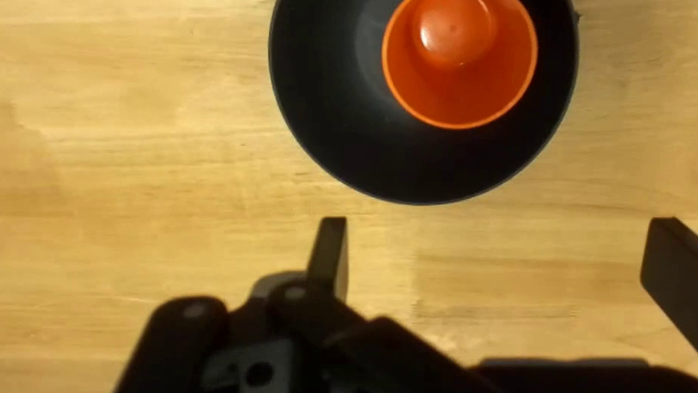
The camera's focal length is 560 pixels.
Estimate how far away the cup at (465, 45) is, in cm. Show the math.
Actual size ≈ 9.0 cm
Edge pixels: (401, 103), (518, 0)
Size in the image = √((518 − 401)² + (103 − 0)²) = 156 px
Depth = focal length × actual size ÷ size in the image = 560 × 9.0 ÷ 156 = 32.3 cm
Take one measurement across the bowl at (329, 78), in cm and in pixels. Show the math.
Actual size ≈ 17.7 cm
Edge pixels: (268, 54), (578, 54)
Size in the image = 578 − 268 = 310 px
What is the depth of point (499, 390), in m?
0.078
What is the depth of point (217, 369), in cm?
10.1
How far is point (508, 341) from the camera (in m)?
0.483
